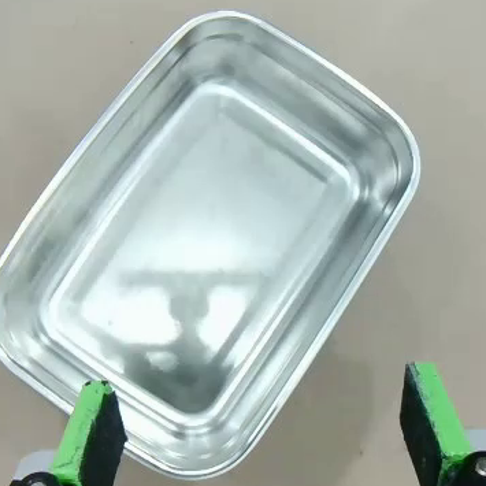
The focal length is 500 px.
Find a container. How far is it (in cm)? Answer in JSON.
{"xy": [185, 264], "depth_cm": 24.8}
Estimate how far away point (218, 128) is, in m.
0.256
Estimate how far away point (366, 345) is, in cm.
26.4
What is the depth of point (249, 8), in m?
0.267
